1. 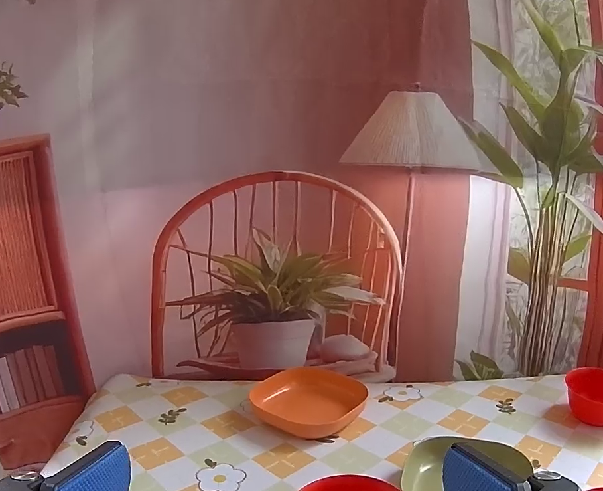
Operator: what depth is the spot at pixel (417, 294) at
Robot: About 33.7 inches.
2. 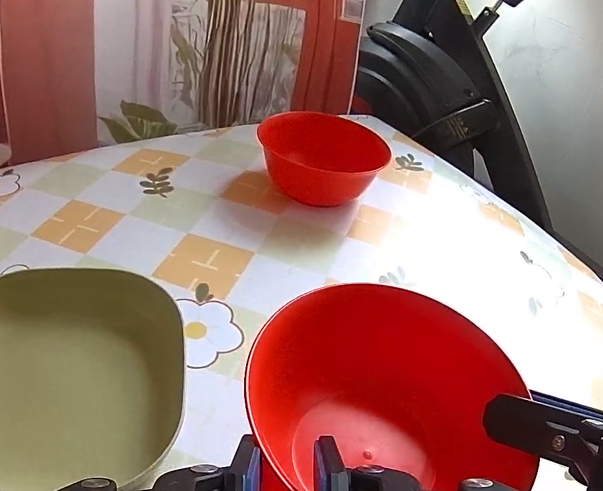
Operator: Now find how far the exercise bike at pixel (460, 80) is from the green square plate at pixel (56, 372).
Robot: About 27.8 inches.
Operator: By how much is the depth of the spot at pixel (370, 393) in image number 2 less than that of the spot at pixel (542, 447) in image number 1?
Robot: 13.6 inches.
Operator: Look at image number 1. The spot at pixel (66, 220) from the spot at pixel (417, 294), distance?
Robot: About 23.6 inches.
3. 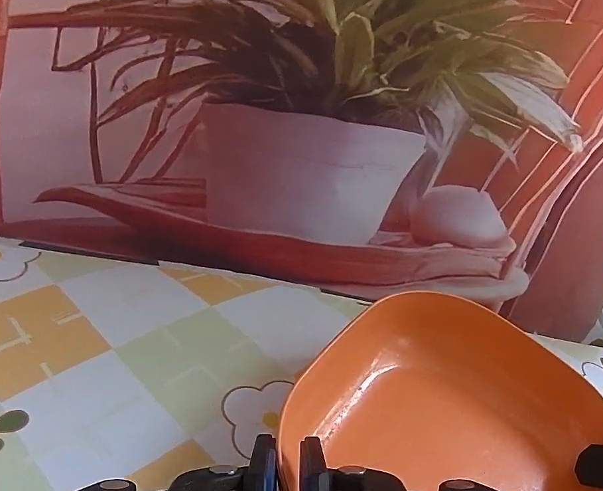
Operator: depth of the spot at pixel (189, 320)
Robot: About 9.1 inches.
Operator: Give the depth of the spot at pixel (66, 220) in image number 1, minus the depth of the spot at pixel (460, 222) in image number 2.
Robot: 9.6 inches.
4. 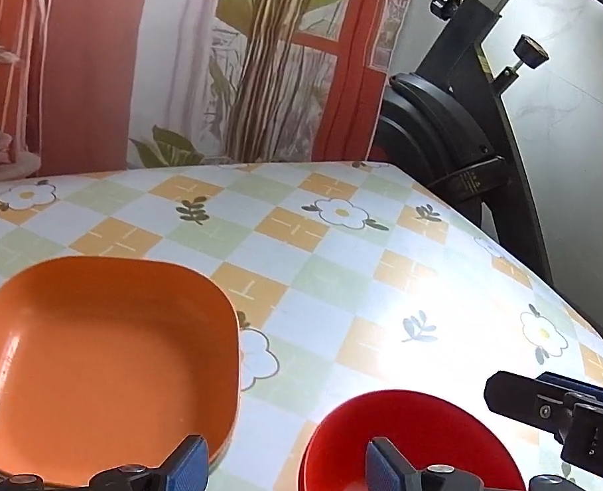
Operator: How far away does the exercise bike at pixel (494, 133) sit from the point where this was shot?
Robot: About 30.1 inches.
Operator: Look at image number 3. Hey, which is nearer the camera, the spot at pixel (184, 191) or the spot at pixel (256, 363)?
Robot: The spot at pixel (256, 363).
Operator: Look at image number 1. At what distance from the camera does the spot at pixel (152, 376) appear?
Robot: About 32.6 inches.
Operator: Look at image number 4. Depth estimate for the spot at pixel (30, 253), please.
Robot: About 13.8 inches.
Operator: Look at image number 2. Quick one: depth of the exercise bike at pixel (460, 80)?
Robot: About 28.9 inches.
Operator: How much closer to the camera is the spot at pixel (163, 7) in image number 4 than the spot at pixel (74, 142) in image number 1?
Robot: 6.2 inches.
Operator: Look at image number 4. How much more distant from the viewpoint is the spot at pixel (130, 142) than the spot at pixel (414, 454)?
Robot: About 14.1 inches.
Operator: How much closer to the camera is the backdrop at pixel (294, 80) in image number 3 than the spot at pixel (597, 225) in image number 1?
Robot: 23.5 inches.
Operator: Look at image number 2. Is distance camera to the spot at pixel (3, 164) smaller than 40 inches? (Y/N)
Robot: Y.
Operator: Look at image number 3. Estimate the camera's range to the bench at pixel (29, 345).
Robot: About 7.7 inches.
